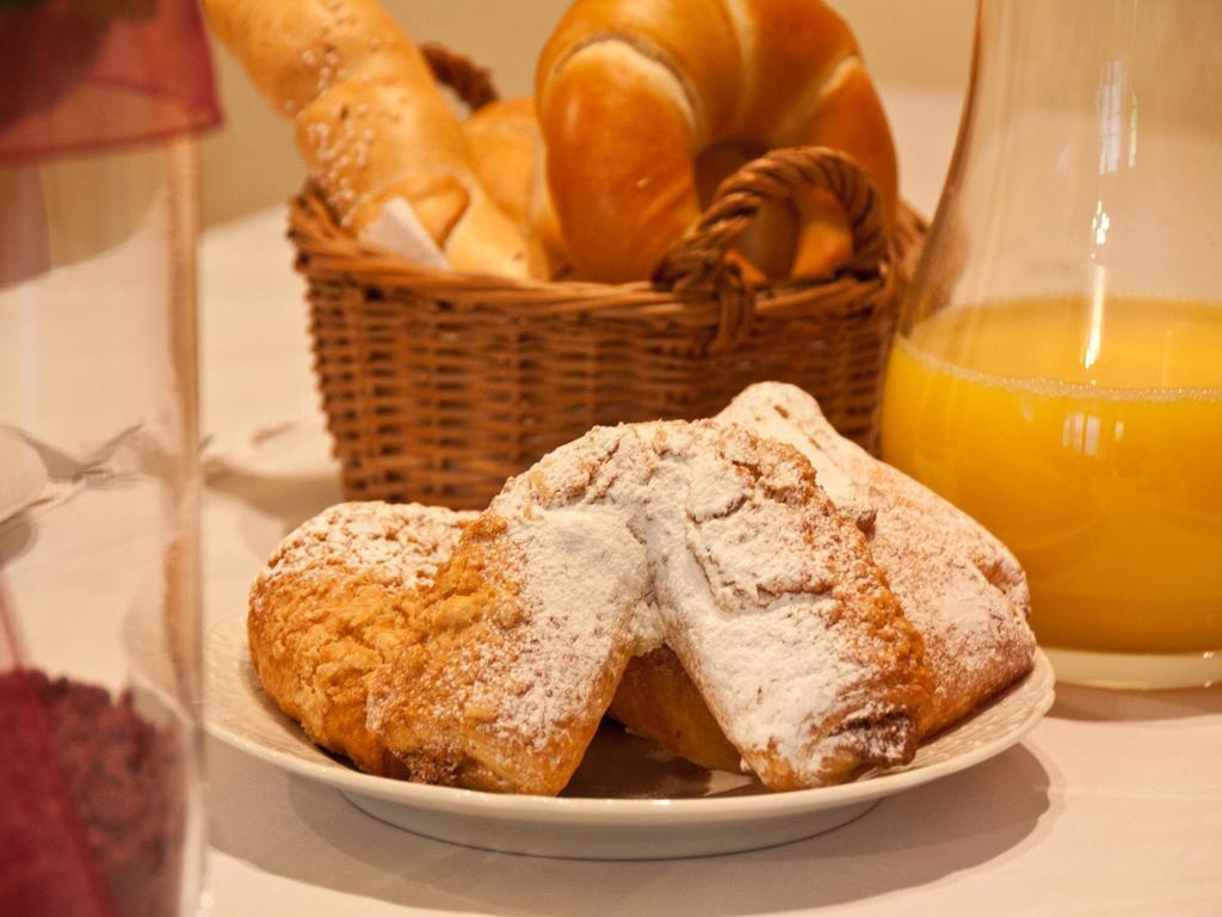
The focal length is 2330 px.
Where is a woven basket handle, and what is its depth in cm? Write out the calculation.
Pixel: (776, 186)
Edges: (654, 274), (871, 184)
Size in the image = sqrt((871 - 654)^2 + (274 - 184)^2) = 235 px
Physical size: about 7.4 cm
Distance from the camera = focal length * physical size / size in the image = 2330 * 7.4 / 235 = 73.4 cm
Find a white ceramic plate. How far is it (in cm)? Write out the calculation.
Pixel: (608, 782)
Edges: (210, 727), (1017, 740)
Size in the image = sqrt((1017 - 210)^2 + (740 - 727)^2) = 807 px
Physical size: about 19.9 cm
Distance from the camera = focal length * physical size / size in the image = 2330 * 19.9 / 807 = 57.5 cm
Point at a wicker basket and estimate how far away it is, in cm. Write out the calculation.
Pixel: (582, 342)
Edges: (319, 380), (901, 288)
Size in the image = sqrt((901 - 319)^2 + (380 - 288)^2) = 589 px
Physical size: about 19.6 cm
Distance from the camera = focal length * physical size / size in the image = 2330 * 19.6 / 589 = 77.5 cm
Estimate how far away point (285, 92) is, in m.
0.879
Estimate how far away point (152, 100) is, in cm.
43.5
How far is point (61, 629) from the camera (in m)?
0.447
